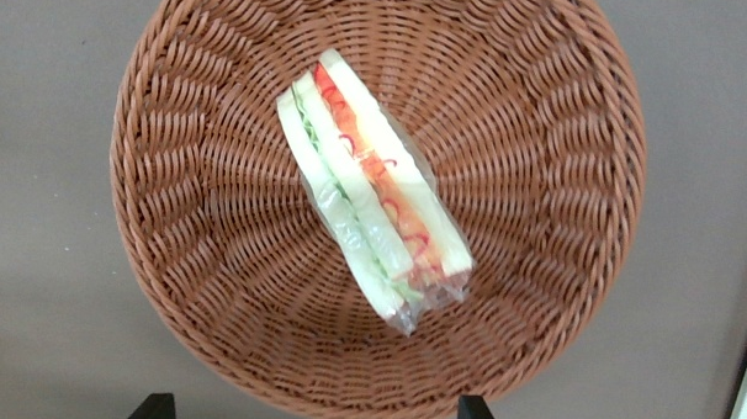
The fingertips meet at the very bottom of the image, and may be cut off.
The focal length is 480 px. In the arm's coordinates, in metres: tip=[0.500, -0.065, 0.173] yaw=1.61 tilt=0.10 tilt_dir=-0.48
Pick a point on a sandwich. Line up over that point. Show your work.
Sandwich: at (371, 200)
Going straight down, the gripper lands at: (347, 268)
Offset right in the image ≈ 0.017 m
Offset up in the image ≈ 0.058 m
Image right, in the arm's axes = (cos(yaw), sin(yaw)) = (cos(1.61), sin(1.61)) = (-0.039, 0.999)
Image up, in the arm's axes = (-sin(yaw), cos(yaw)) = (-0.999, -0.039)
Move = offset right * image right + offset up * image up = 0.017 * (-0.039, 0.999) + 0.058 * (-0.999, -0.039) = (-0.059, 0.015) m
New position = tip + move = (0.500, -0.065) + (-0.059, 0.015) = (0.441, -0.050) m
Length of the move = sqrt((-0.059)^2 + 0.015^2) = 0.061 m
Already lined up (within 0.02 m)? 0.061 >= 0.02, so no
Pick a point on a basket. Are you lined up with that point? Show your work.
Basket: at (206, 95)
Going straight down, the gripper lands at: (347, 268)
Offset right in the image ≈ -0.082 m
Offset up in the image ≈ 0.110 m
Image right, in the arm's axes = (cos(yaw), sin(yaw)) = (cos(1.61), sin(1.61)) = (-0.039, 0.999)
Image up, in the arm's axes = (-sin(yaw), cos(yaw)) = (-0.999, -0.039)
Move = offset right * image right + offset up * image up = -0.082 * (-0.039, 0.999) + 0.110 * (-0.999, -0.039) = (-0.107, -0.086) m
New position = tip + move = (0.500, -0.065) + (-0.107, -0.086) = (0.393, -0.151) m
Length of the move = sqrt((-0.107)^2 + (-0.086)^2) = 0.137 m
Lined up (within 0.02 m)? 0.137 >= 0.02, so no
